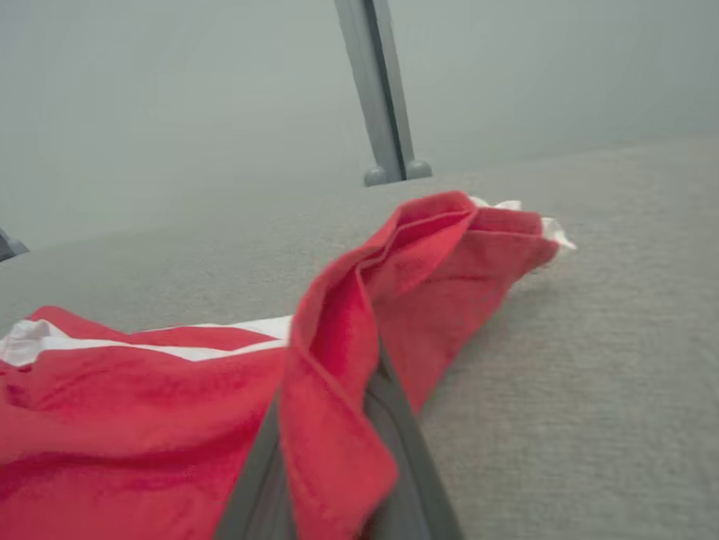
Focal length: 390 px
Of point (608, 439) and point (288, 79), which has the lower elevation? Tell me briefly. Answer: It's point (608, 439).
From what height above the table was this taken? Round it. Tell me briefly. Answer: It's 14cm up.
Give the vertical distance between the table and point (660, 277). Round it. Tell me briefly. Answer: Its height is 0cm.
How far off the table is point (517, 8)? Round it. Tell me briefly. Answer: Its height is 7cm.
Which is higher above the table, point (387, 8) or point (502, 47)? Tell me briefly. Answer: Point (387, 8) is higher.
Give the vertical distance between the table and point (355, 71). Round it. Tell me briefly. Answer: Its height is 4cm.
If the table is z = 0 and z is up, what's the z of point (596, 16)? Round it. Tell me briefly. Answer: Its height is 4cm.
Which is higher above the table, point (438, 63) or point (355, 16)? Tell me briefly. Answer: Point (355, 16) is higher.
